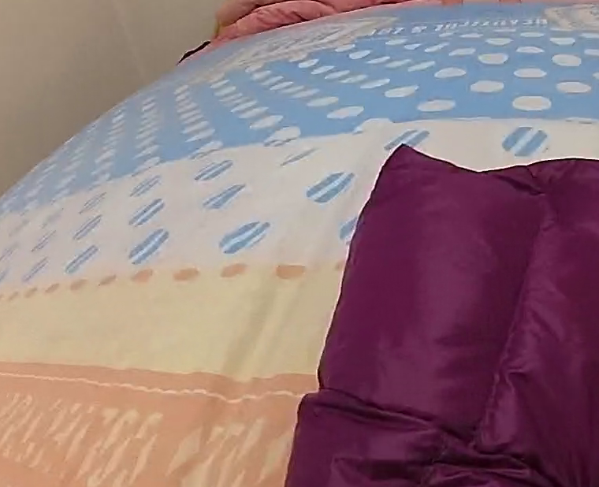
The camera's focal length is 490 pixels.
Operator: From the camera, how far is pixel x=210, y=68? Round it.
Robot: Approximately 35 in
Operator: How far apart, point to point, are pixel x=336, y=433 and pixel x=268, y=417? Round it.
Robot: Approximately 2 in
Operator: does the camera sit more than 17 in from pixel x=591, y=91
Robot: No
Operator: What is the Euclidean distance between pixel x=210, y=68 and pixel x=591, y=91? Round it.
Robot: Approximately 28 in
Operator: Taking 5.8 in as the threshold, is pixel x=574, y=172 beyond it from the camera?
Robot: Yes
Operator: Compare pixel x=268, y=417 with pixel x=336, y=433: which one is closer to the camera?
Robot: Pixel x=336, y=433
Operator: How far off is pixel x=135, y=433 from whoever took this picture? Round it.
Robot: Approximately 7 in
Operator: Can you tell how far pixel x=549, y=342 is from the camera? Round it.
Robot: Approximately 4 in
